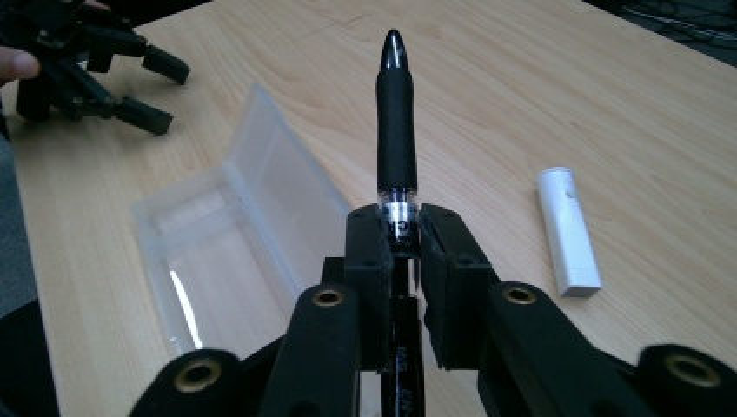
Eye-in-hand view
**Question:** Please tell me the depth of the black pen at (397, 131) as seen from the camera. Give it in cm. Digits only.
**Answer:** 9.9

**Question:** Hey, which is nearer the camera, the surface at (33, 152) or the surface at (282, 275)?
**Answer:** surface at (282, 275)

**Question:** Give me the range from the camera to the surface at (461, 376). Give it in cm. Digits only.
**Answer:** 21.3

**Question:** What's the camera depth reading for the surface at (141, 304)? Give it in cm. Digits only.
**Answer:** 24.6

**Question:** Depth reading at the surface at (195, 87)? Give it in cm. Digits only.
**Answer:** 37.8

**Question:** Report the depth value at the surface at (405, 341). Give it in cm. Digits only.
**Answer:** 8.5

**Question:** Depth to the surface at (148, 264), please. Give it in cm. Digits only.
**Answer:** 26.3

